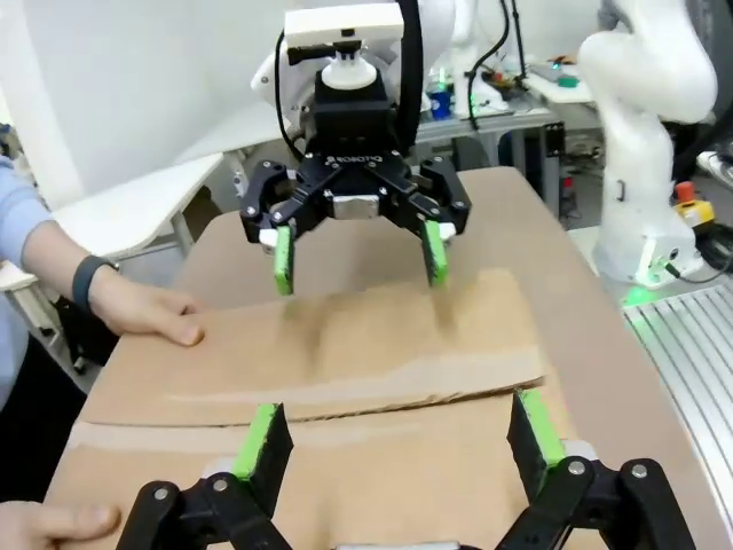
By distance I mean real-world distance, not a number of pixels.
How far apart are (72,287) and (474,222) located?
511 mm

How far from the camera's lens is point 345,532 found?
173 mm

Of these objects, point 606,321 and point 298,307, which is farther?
point 606,321

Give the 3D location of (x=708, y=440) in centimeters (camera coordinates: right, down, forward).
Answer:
(41.7, 19.4, 35.4)

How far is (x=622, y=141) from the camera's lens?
50.0 cm

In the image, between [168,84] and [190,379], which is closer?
[190,379]

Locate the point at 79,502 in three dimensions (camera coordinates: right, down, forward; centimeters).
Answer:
(-18.8, 14.5, 19.7)

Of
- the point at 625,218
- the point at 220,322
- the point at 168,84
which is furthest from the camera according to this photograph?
the point at 168,84

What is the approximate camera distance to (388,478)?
0.194 metres

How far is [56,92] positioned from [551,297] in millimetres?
1900

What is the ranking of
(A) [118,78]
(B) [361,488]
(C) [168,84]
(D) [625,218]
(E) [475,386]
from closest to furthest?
(B) [361,488]
(E) [475,386]
(D) [625,218]
(A) [118,78]
(C) [168,84]

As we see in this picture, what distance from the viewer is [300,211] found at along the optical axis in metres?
0.264

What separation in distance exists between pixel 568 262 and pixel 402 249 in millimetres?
221

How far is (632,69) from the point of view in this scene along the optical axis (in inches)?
16.85

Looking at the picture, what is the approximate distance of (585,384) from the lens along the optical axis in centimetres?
32.7

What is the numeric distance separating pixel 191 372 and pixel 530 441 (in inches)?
9.78

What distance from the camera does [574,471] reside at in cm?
8.9

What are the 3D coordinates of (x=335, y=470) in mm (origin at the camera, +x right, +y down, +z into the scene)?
(-17, 100, 203)

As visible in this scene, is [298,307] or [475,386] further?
[298,307]

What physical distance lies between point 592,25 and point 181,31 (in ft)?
9.938

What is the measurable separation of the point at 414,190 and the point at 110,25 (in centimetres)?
224.9

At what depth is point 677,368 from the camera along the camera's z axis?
0.452 metres

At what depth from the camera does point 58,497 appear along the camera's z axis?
7.88 inches
